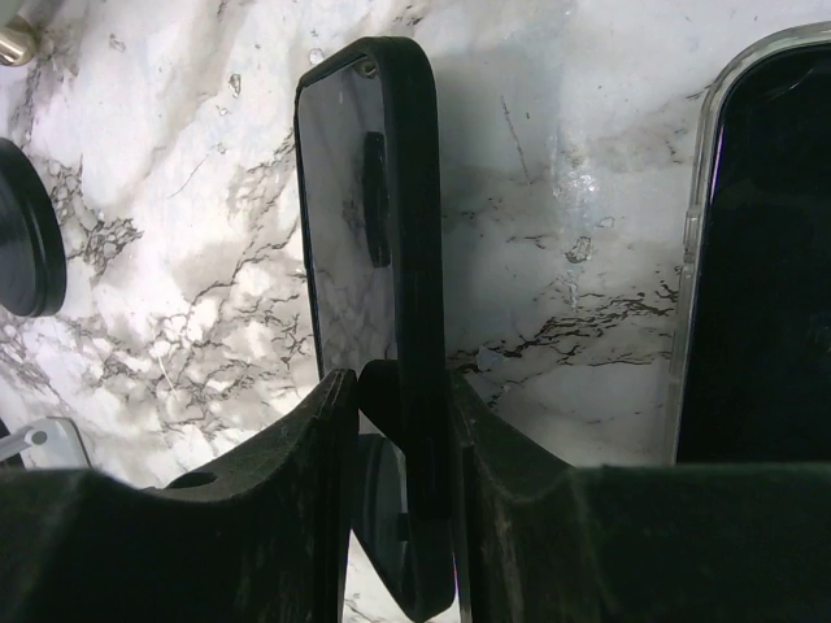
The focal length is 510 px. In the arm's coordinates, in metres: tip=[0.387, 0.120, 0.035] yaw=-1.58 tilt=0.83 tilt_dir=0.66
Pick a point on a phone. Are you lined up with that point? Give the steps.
Phone: at (751, 349)
Where the gripper would land if lowered straight down: (399, 381)
Offset right in the image: about 0.085 m
Offset up in the image: about 0.022 m
Image right, in the arm's axes = (cos(yaw), sin(yaw)) = (cos(-1.58), sin(-1.58)) = (-0.009, -1.000)
Image up, in the arm's axes = (-sin(yaw), cos(yaw)) = (1.000, -0.009)
Move = offset right * image right + offset up * image up = 0.085 * (-0.009, -1.000) + 0.022 * (1.000, -0.009) = (0.021, -0.085) m
Goal = tip + move = (0.387, 0.120) + (0.021, -0.085) = (0.408, 0.035) m
Length of the move = sqrt(0.021^2 + (-0.085)^2) = 0.088 m
Lined up (within 0.02 m)? 0.088 >= 0.02, so no
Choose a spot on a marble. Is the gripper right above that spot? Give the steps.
Marble: at (148, 113)
Where the gripper would land if lowered straight down: (399, 381)
Offset right in the image: about -0.143 m
Offset up in the image: about 0.087 m
Image right, in the arm's axes = (cos(yaw), sin(yaw)) = (cos(-1.58), sin(-1.58)) = (-0.009, -1.000)
Image up, in the arm's axes = (-sin(yaw), cos(yaw)) = (1.000, -0.009)
Move = offset right * image right + offset up * image up = -0.143 * (-0.009, -1.000) + 0.087 * (1.000, -0.009) = (0.088, 0.142) m
Goal = tip + move = (0.387, 0.120) + (0.088, 0.142) = (0.475, 0.262) m
Length of the move = sqrt(0.088^2 + 0.142^2) = 0.167 m
Lined up (within 0.02 m)? 0.167 >= 0.02, so no
